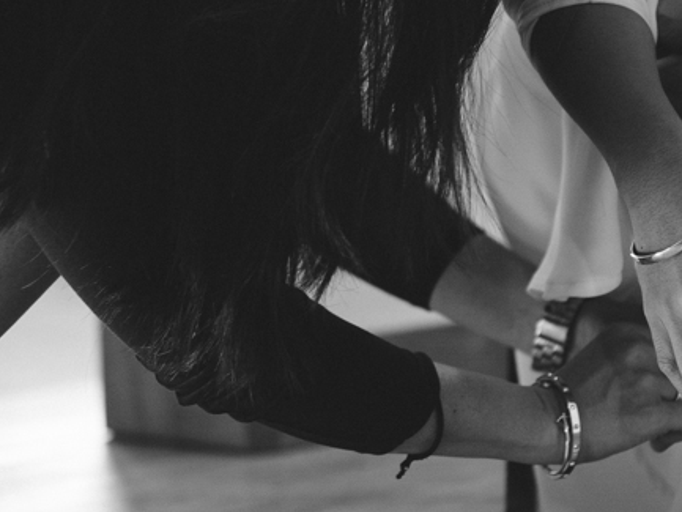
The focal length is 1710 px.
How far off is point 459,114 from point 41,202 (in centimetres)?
21

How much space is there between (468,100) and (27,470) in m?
0.80

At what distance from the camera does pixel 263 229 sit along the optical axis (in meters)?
0.80

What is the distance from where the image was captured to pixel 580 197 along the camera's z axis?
103cm

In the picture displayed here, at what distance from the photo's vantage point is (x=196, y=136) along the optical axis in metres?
0.77

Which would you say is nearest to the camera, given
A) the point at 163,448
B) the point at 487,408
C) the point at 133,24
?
the point at 133,24

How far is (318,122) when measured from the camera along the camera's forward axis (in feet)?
2.57

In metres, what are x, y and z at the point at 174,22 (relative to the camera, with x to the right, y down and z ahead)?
(-0.07, -0.10, 0.76)

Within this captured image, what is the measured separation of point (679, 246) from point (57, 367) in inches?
60.7

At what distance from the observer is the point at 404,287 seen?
1130mm

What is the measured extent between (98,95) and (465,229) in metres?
0.41

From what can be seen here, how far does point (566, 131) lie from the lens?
1.05 meters

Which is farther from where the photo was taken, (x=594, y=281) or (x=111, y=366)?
(x=111, y=366)

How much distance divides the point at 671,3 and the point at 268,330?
0.37m

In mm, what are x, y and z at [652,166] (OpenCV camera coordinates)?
(161, -47, 874)

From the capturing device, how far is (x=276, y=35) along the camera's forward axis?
0.76 metres

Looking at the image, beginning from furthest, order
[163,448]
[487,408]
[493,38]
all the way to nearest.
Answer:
[163,448], [493,38], [487,408]

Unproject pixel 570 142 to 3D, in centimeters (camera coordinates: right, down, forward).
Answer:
(14, -7, 104)

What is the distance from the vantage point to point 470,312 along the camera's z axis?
3.68 ft

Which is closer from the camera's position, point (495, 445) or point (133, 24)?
point (133, 24)

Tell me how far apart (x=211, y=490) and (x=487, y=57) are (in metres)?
0.58

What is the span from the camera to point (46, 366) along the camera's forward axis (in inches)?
90.3
